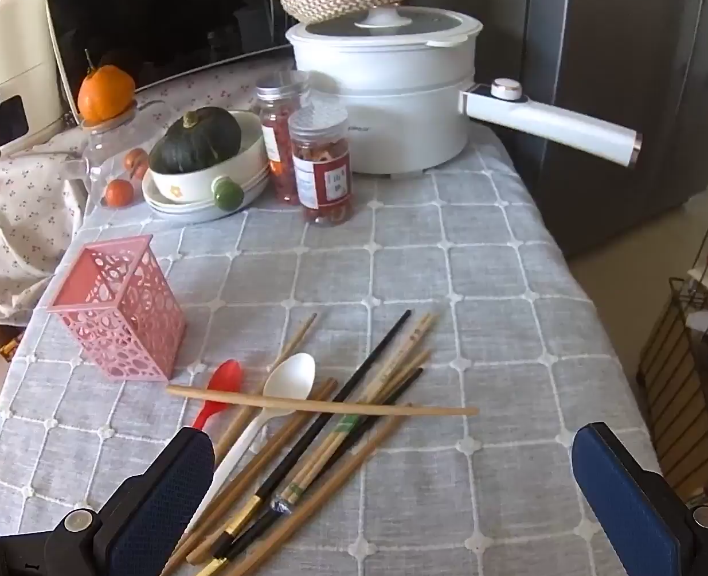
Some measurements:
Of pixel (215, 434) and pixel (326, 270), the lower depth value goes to pixel (215, 434).
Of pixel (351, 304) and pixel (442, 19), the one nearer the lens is pixel (351, 304).
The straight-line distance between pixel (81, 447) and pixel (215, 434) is 13.2 centimeters.
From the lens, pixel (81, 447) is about 28.2 centimeters away.
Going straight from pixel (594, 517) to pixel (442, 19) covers 54.8 centimeters.
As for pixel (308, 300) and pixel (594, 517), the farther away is pixel (308, 300).
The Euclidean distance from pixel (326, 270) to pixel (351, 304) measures 5.1 centimeters.
